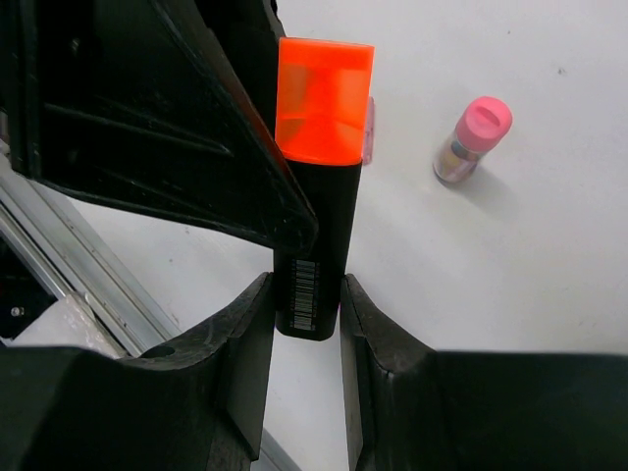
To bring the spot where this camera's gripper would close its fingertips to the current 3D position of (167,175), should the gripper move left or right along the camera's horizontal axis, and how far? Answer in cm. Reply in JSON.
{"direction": "left", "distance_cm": 3.9}

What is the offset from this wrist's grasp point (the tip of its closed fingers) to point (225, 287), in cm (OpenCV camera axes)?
(-10.7, 4.5, 29.7)

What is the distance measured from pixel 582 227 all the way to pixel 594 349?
0.445ft

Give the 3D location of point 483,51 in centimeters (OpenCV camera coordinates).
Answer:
(20.6, -23.2, 48.8)

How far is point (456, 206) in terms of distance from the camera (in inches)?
17.74

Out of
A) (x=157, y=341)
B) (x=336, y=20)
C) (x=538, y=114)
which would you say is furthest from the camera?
(x=336, y=20)

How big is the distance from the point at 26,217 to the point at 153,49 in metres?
0.49

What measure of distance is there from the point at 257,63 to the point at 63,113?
0.230 feet

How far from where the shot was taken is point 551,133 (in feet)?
1.52

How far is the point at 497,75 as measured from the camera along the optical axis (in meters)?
0.48

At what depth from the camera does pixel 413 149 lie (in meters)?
0.47

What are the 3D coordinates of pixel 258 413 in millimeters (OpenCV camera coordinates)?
(-17, 49, 105)

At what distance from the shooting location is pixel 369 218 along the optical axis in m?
0.45

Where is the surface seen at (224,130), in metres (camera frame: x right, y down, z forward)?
(-0.026, -0.028, 0.103)

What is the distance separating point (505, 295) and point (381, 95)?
11.08 inches

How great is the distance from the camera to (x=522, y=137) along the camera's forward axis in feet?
1.52

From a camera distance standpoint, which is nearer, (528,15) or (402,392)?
(402,392)

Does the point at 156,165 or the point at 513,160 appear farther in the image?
the point at 513,160

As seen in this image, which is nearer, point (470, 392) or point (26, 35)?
point (470, 392)

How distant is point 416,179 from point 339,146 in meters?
0.37

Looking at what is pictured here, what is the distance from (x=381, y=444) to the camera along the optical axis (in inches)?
2.17

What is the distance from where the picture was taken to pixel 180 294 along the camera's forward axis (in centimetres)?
44.7

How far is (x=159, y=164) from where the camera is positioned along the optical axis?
110 millimetres

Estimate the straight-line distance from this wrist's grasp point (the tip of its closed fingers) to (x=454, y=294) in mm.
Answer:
325

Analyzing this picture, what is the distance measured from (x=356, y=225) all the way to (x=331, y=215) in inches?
13.14

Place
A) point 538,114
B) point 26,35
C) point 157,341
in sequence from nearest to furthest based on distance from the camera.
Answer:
point 26,35, point 157,341, point 538,114

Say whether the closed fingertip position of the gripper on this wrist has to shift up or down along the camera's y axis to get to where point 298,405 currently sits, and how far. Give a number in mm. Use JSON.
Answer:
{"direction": "down", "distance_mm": 169}
